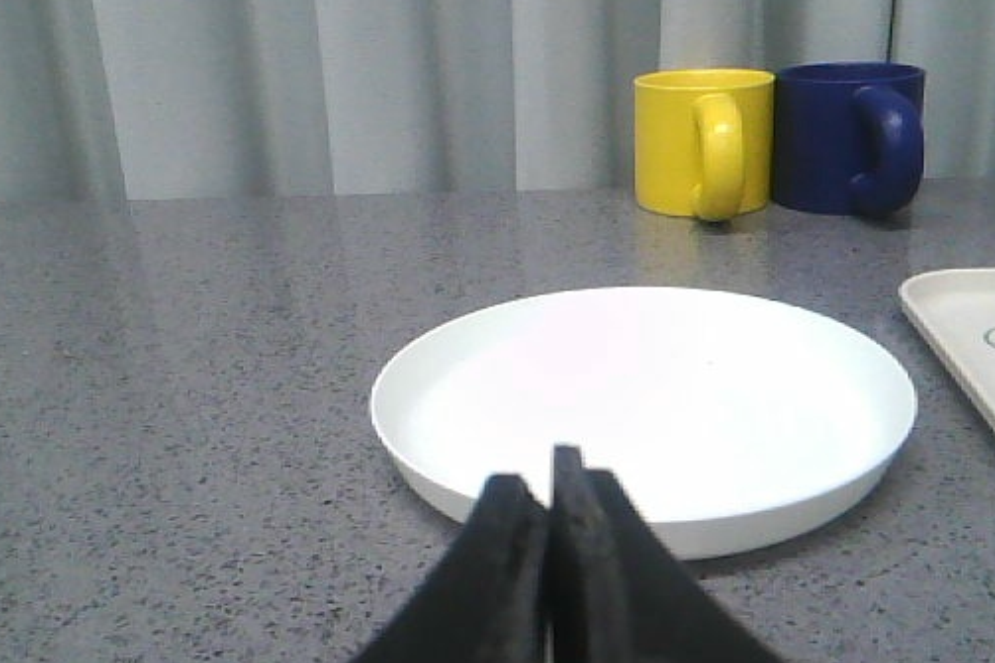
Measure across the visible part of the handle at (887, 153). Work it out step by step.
Real span ≈ 7.0 cm
Edge pixels: (886, 213), (889, 88)
Span in pixels = √((889 - 886)² + (213 - 88)²) = 125 px
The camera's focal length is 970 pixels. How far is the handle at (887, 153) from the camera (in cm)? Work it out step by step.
Distance from the camera = focal length · real span / span in pixels = 970 · 7.0 / 125 = 54.3 cm
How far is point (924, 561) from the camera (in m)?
0.27
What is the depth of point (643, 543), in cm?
9.9
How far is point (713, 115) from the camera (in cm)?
56.0
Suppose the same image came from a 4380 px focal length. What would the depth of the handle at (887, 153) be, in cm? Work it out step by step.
Distance from the camera = focal length · real span / span in pixels = 4380 · 7.0 / 125 = 245.3 cm
